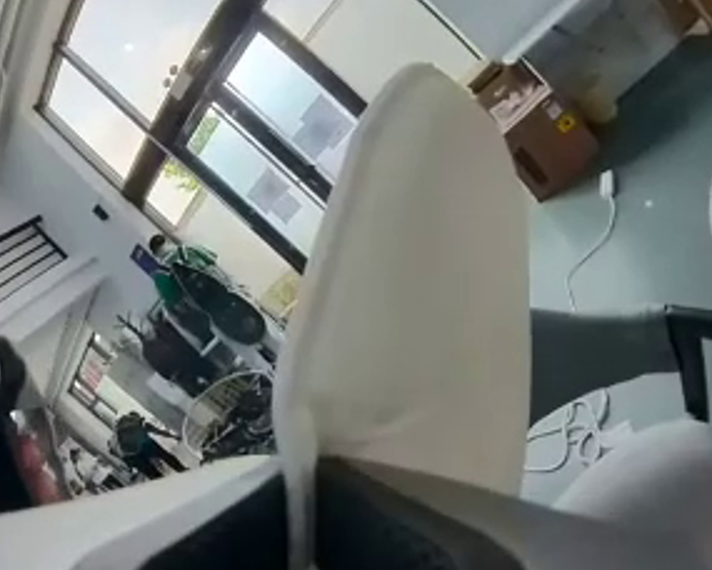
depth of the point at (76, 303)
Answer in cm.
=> about 361.9 cm
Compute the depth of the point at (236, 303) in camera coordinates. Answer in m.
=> about 2.802 m
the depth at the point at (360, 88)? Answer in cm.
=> about 283.1 cm
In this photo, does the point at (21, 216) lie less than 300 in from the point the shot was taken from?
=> yes
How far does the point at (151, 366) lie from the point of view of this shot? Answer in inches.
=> about 136.7 in
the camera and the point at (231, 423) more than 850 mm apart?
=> yes
